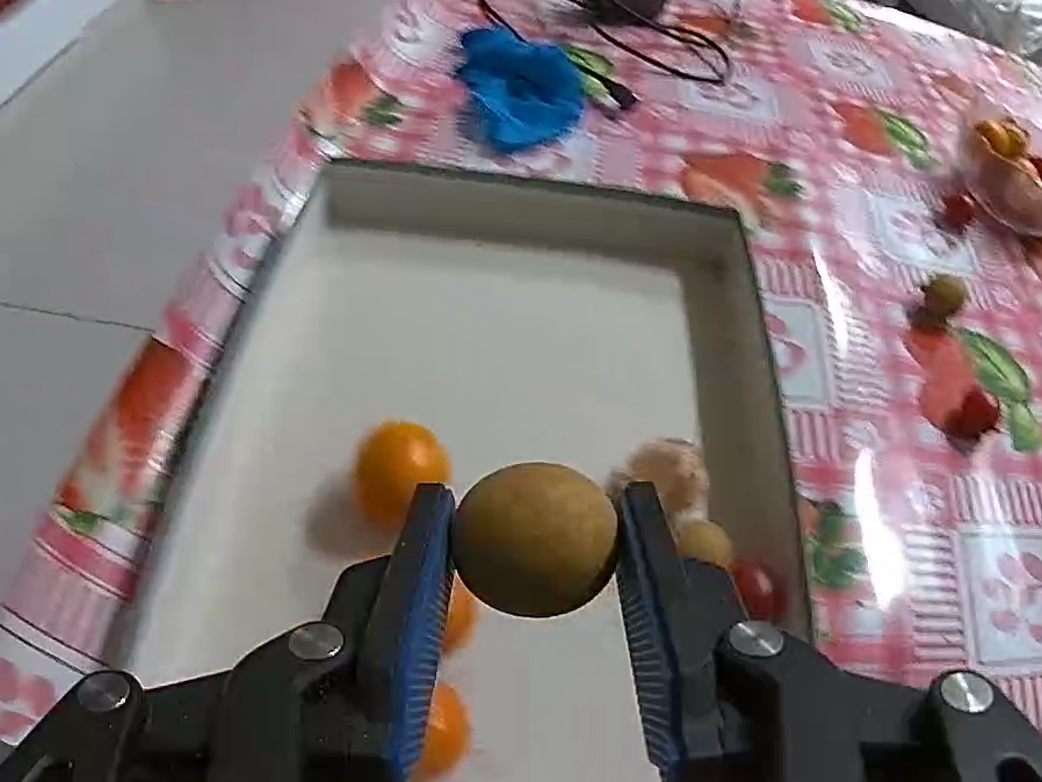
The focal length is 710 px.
the round brown-green fruit @ 533,531 measured width: 2.5 cm.
the round brown-green fruit @ 533,531/the white tray farther from lens: The white tray.
